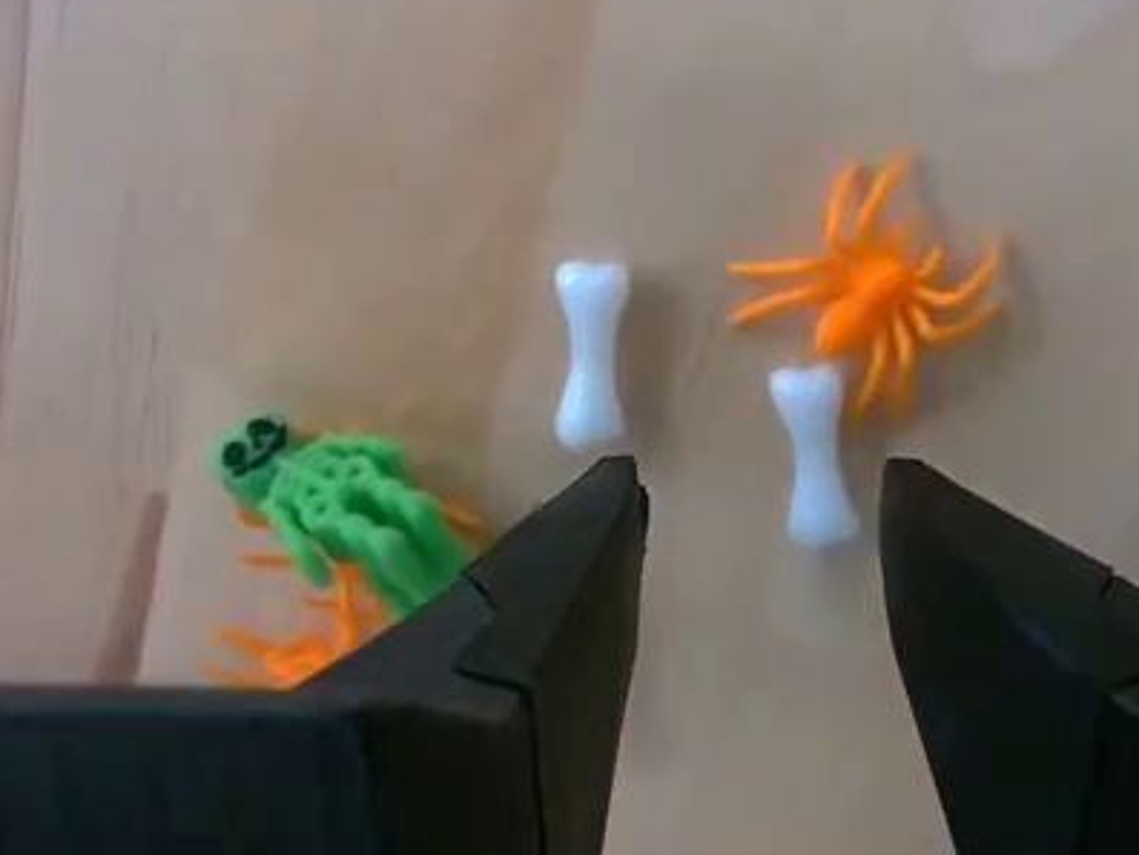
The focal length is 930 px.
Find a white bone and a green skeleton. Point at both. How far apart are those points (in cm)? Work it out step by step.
White bone: pixel (595, 282), depth ≈ 12.1 cm
Green skeleton: pixel (345, 512), depth ≈ 11.8 cm
Gap in the image plane ≈ 4.3 cm
Depth gap = 12.1 − 11.8 = 0.3 cm
Total distance = √(gap in the image plane² + depth gap²) = √(4.3² + 0.3²) = 4.3 cm
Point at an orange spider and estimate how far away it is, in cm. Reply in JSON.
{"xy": [873, 291], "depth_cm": 11.8}
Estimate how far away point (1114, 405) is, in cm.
12.1
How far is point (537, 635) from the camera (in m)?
0.065
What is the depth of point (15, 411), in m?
0.133
